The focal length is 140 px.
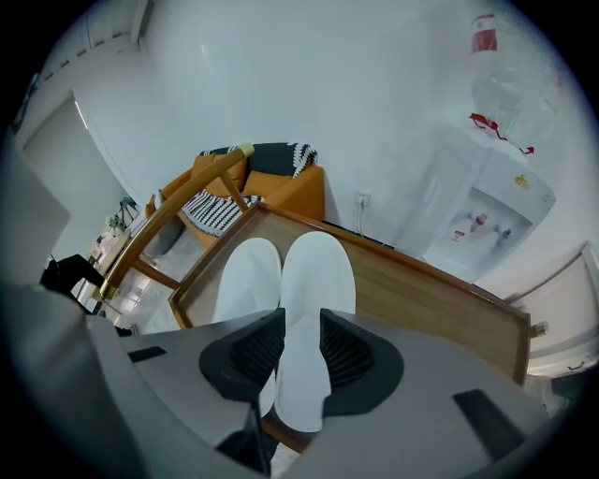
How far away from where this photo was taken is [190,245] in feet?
4.271

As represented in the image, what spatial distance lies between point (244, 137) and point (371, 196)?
3.179 ft

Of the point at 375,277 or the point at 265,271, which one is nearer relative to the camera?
the point at 375,277

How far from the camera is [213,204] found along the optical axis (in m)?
0.947

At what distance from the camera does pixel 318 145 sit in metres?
0.650

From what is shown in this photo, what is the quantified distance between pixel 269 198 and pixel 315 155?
1.256 ft

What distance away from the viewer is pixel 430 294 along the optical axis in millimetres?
156

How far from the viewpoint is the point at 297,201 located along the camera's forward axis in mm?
660

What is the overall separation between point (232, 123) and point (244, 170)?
0.403 meters

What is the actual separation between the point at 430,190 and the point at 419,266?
0.454 meters

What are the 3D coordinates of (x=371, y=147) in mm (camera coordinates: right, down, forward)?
(299, -409, 515)

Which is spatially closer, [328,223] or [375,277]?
[375,277]

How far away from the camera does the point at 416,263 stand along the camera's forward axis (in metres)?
0.176

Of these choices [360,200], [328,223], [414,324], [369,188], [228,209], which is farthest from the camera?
[328,223]

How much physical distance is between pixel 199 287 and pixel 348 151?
0.757 m

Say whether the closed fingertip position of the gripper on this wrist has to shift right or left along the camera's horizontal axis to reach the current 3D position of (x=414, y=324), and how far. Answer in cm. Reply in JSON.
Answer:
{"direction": "right", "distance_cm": 15.6}

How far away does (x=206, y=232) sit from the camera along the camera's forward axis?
0.782 meters

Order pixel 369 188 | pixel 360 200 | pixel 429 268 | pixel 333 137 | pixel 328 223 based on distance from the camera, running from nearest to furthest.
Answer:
1. pixel 429 268
2. pixel 333 137
3. pixel 369 188
4. pixel 360 200
5. pixel 328 223

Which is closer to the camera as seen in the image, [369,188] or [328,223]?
[369,188]

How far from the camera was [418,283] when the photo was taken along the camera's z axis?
6.63 inches

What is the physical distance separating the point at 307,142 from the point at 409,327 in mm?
841

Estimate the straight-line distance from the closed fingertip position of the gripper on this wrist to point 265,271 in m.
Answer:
0.129

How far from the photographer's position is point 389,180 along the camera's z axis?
0.570m

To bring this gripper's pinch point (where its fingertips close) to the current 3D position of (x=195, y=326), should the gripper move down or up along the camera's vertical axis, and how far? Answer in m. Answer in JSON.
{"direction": "down", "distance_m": 0.097}

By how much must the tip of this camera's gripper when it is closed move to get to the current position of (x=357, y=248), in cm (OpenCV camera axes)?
(9.7, -4.0, 11.7)

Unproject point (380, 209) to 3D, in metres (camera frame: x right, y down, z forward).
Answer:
(0.430, -0.175, 0.712)

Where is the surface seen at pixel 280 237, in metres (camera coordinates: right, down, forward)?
(-0.043, -0.007, 0.270)
